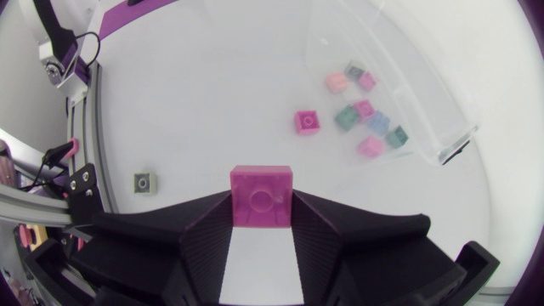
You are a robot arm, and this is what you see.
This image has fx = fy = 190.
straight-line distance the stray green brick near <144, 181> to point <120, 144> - 98 mm
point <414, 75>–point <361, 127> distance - 288 mm
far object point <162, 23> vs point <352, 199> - point <162, 23>
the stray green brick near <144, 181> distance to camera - 240 mm
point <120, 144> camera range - 271 mm
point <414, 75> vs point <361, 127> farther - point <414, 75>
